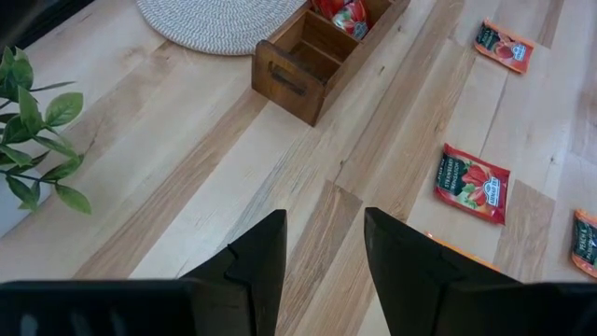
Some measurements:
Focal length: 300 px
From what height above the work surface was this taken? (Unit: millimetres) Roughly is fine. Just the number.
261
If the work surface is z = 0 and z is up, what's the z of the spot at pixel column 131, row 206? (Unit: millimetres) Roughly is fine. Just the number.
0
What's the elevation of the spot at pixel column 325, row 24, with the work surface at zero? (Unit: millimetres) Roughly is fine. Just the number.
41
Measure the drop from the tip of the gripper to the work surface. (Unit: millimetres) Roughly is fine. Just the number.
155
